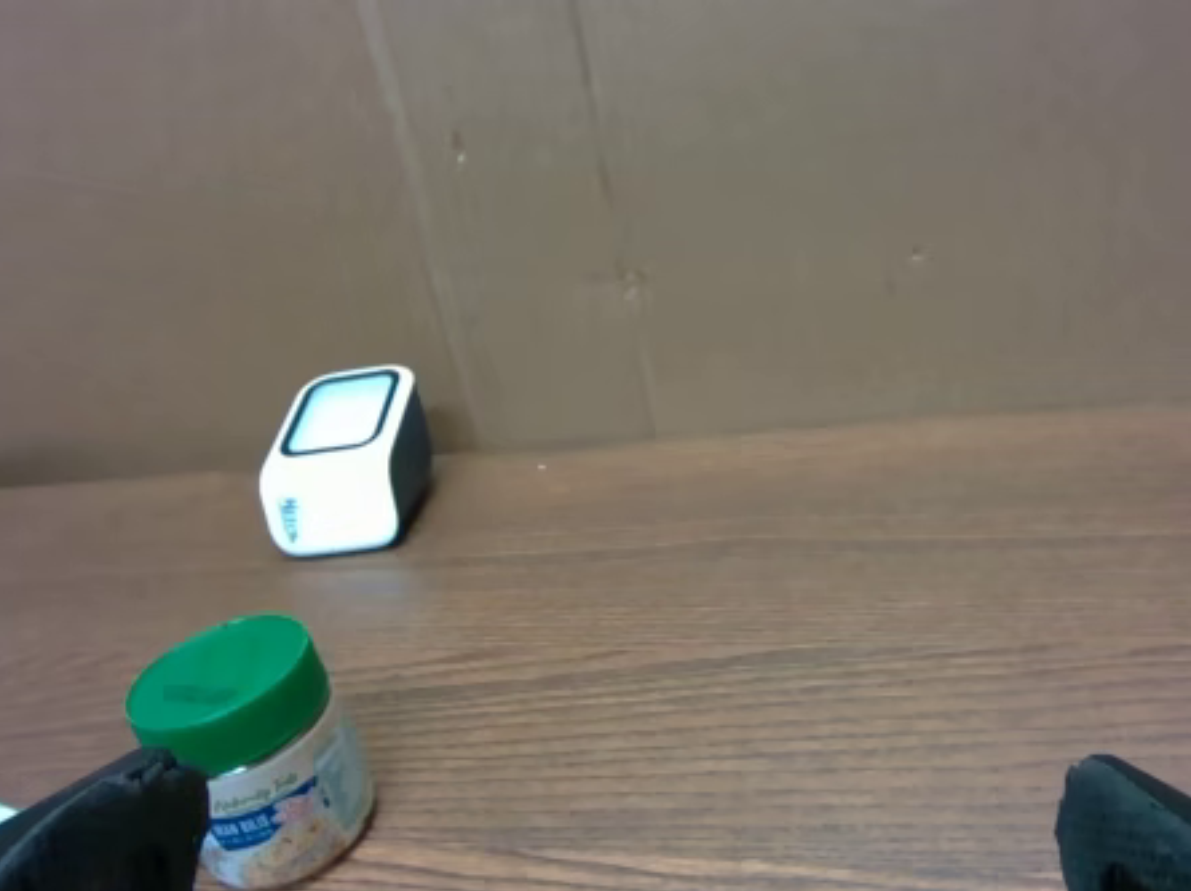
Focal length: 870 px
Is the white box-shaped scanner more than 8 inches in width?
Answer: No
Give me the depth of the jar. Tell me briefly.
Answer: 12 inches, roughly.
Any idea how far the jar at pixel x=231, y=699 is from the white box-shaped scanner at pixel x=343, y=480? Tell me briefly.
Answer: Close to 10 inches.
